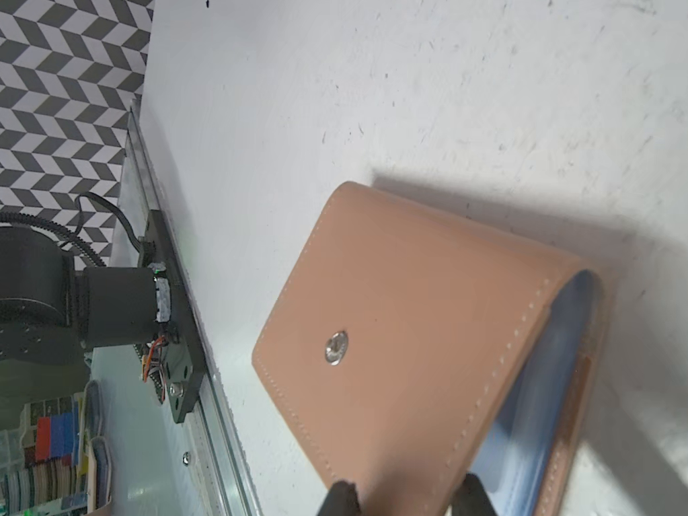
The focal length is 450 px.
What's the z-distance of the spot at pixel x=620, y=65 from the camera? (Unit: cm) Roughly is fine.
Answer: 10
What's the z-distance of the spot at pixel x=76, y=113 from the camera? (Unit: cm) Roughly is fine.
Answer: 60
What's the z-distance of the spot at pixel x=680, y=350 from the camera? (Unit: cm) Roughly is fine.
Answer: 9
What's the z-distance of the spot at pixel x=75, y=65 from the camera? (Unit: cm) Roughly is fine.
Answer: 57
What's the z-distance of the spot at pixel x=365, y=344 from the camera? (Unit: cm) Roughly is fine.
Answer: 12
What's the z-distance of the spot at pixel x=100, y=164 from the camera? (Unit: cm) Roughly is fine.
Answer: 66
